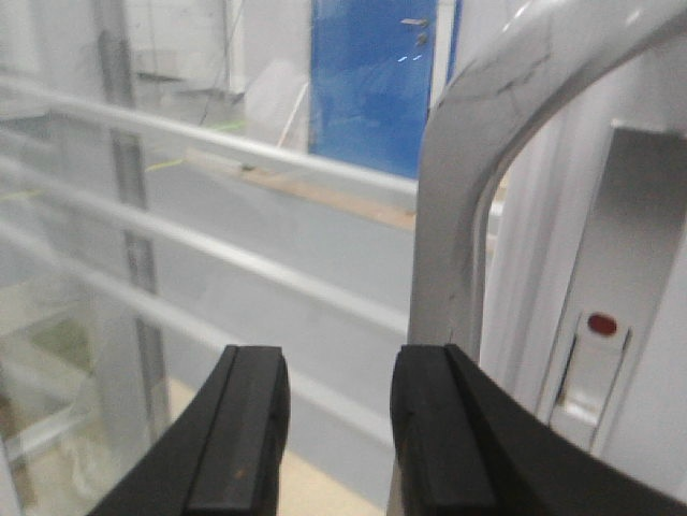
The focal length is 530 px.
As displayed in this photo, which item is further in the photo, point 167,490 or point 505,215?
point 505,215

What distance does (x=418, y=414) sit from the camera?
0.302ft

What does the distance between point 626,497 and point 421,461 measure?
2.8 centimetres

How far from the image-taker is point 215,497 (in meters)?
0.072

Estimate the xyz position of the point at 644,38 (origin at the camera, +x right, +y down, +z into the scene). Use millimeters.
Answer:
(90, -61, 161)

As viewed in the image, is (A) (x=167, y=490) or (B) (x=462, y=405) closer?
(A) (x=167, y=490)

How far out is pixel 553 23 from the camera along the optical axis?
0.169m

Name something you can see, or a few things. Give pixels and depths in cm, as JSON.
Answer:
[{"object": "handle", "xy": [472, 192], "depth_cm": 20.7}]

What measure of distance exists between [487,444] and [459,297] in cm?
13.1

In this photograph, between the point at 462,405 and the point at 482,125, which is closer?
the point at 462,405

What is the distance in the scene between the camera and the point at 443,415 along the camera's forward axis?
0.301 ft

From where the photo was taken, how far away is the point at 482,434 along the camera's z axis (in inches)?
3.32

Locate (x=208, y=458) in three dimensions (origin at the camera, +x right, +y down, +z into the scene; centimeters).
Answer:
(-2.0, 3.2, 7.8)

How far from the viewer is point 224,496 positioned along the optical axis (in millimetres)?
72

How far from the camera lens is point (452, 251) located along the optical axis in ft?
0.693

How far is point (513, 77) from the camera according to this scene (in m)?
0.182

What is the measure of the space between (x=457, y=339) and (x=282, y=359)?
120 mm

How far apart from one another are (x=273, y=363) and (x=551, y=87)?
0.131 m
